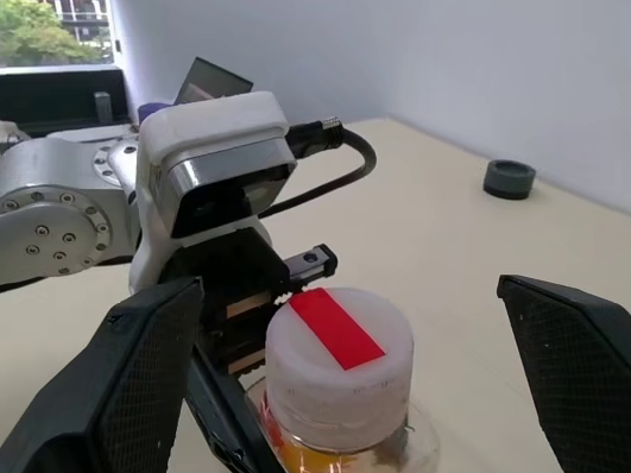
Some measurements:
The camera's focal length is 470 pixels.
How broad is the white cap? 0.037 m.
